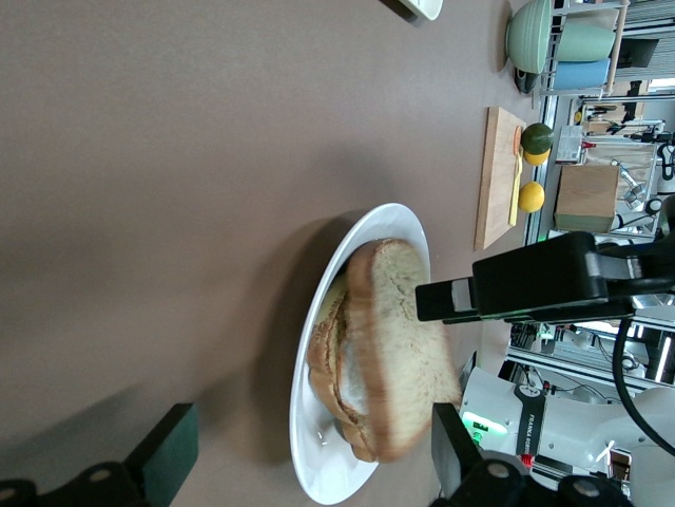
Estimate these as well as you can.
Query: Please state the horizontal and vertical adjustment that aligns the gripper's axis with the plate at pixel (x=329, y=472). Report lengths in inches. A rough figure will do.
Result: 0 right / 4 down
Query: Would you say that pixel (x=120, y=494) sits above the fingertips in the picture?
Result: no
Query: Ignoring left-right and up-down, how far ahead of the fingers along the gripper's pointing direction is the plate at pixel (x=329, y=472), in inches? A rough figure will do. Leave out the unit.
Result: 4
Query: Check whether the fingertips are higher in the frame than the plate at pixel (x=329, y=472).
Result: yes
